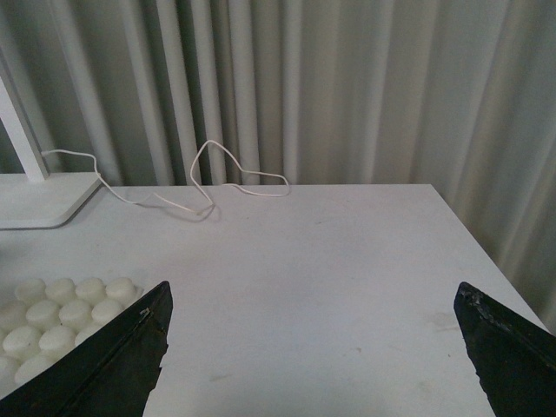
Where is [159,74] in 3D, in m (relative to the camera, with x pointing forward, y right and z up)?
(0.550, -0.190, 0.221)

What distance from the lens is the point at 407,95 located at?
1.883 feet

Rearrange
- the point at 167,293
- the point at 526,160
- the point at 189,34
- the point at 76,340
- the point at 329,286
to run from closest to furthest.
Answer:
the point at 167,293, the point at 76,340, the point at 329,286, the point at 189,34, the point at 526,160

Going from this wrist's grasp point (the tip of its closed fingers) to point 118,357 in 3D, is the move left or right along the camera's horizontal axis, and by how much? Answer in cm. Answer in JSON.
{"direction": "left", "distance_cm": 4.1}

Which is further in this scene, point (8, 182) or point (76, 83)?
point (8, 182)

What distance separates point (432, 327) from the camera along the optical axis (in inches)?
13.12

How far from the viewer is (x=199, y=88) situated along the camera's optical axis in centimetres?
55.2

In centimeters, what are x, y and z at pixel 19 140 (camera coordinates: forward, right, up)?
(52.4, -39.6, 11.1)

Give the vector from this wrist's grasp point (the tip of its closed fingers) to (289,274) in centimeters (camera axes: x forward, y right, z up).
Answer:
(30.0, 0.5, -4.8)

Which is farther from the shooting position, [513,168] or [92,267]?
[513,168]

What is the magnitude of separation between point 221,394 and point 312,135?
1.439 ft

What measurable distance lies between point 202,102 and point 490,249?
0.614 m

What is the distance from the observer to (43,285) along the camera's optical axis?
1.130ft

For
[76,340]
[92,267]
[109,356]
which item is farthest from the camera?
[92,267]

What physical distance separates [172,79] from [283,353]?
42.9 centimetres

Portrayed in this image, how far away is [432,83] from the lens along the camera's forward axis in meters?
0.565

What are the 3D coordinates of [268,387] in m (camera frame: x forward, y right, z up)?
(0.281, -0.009, -0.143)

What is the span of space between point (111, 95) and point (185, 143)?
5.75 inches

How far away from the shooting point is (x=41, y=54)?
0.542m

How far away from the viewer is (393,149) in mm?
624

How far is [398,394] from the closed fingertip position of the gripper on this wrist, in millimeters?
230

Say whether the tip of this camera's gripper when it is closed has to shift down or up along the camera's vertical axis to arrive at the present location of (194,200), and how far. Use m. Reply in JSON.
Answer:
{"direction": "up", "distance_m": 0.042}

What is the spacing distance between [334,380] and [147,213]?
1.197 ft

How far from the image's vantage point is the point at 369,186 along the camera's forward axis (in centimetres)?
59.5

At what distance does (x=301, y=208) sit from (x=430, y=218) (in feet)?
0.623

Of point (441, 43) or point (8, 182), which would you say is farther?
point (8, 182)

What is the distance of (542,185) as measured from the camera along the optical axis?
574mm
